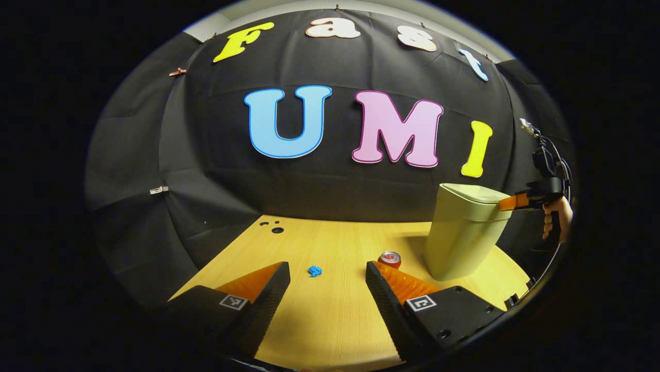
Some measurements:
* **nearer item, pixel column 397, row 167 vs pixel column 391, row 303:** Pixel column 391, row 303.
* **pixel column 287, row 132 z-depth:** 22.3 in.
* **3D dist pixel column 435, row 124 to pixel column 434, row 82:** 8.3 in.
* **pixel column 391, row 303 to pixel column 334, row 303 dist:** 13.4 in.
* **pixel column 434, row 82 depth value:** 16.2 in.
* **farther from camera (pixel column 373, row 148 vs pixel column 334, row 303):** Pixel column 373, row 148.
